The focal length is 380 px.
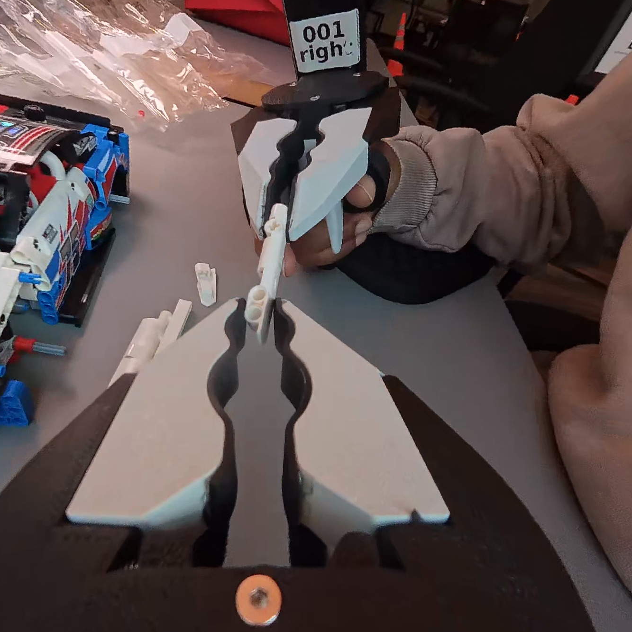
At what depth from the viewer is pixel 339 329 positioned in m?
0.271

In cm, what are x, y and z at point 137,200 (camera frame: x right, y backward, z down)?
(-15.6, -31.4, -9.8)

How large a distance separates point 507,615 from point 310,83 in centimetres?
27.0

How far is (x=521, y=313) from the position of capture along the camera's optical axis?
0.498 meters

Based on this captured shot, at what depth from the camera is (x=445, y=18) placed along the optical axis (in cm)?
441.3

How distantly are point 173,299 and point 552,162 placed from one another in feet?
1.102

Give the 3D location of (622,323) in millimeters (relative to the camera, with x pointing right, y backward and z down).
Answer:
(171, -248, 6)

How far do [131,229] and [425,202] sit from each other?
0.225 meters

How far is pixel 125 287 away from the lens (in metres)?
0.234

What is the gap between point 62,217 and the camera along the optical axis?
0.198 meters

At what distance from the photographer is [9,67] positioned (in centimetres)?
38.9

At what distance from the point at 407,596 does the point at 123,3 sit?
70.9cm

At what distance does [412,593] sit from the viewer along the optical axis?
0.168 ft

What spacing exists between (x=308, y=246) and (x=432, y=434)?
7.83 inches

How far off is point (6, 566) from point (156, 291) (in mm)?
209

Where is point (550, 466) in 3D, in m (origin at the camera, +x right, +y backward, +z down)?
(0.132, -0.239, 0.088)

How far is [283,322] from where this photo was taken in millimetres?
120

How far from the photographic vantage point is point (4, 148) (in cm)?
18.0
